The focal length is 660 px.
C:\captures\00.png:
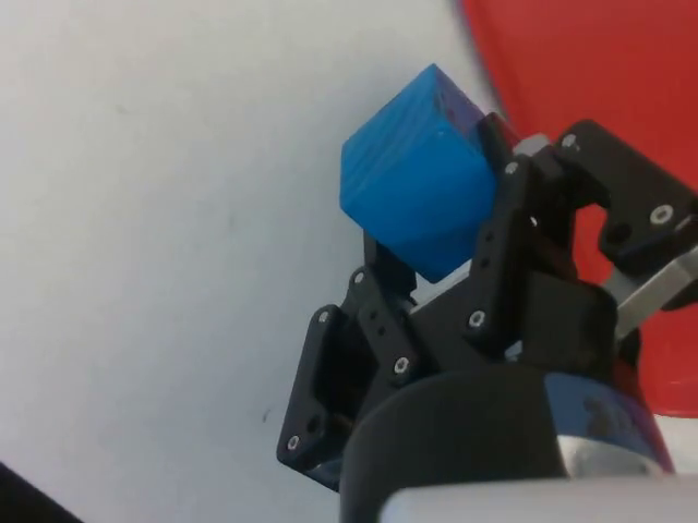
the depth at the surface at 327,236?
Depth: 0.388 metres.
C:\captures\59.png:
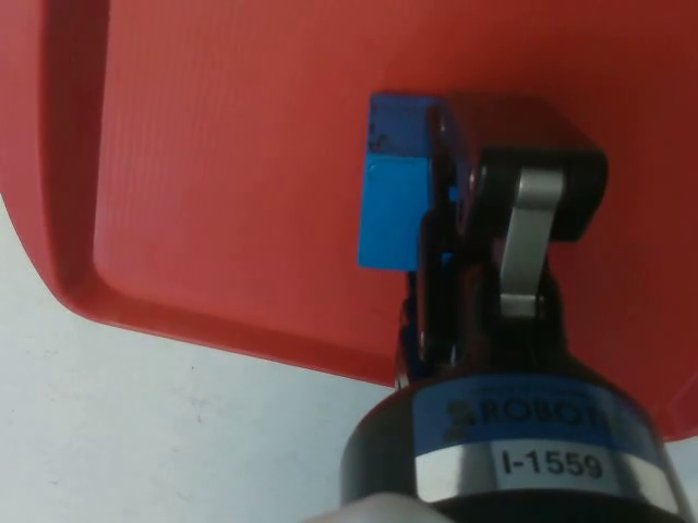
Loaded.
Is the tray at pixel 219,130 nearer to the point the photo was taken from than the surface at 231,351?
Yes.
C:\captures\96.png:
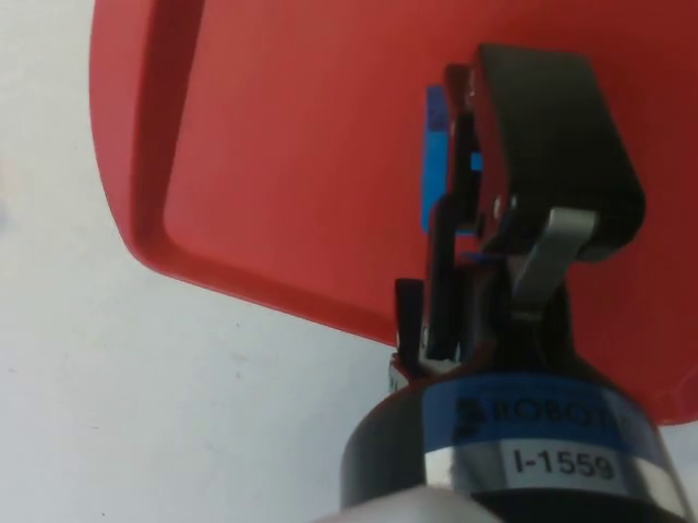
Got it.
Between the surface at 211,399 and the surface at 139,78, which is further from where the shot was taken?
The surface at 211,399 sits farther back.
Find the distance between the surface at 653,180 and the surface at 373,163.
About 0.131 metres, straight-line.
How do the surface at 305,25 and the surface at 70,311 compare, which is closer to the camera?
Pretty sure it's the surface at 305,25.
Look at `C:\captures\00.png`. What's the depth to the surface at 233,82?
Depth: 0.331 metres.
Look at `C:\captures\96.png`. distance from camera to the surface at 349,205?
I'd say 0.335 metres.
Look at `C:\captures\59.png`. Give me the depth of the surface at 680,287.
Close to 0.322 metres.
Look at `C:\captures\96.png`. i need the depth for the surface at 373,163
Depth: 0.319 metres.
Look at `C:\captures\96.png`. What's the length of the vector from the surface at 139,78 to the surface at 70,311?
~0.178 metres
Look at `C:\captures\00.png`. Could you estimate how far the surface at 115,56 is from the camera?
That's 0.326 metres.
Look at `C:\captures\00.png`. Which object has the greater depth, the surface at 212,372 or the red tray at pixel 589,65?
The surface at 212,372 is more distant.
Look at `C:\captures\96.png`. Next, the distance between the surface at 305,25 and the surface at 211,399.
My estimate is 0.259 metres.
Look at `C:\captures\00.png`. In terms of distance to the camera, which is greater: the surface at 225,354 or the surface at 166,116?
It would be the surface at 225,354.
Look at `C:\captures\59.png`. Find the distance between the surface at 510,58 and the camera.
Somewhere near 0.255 metres.
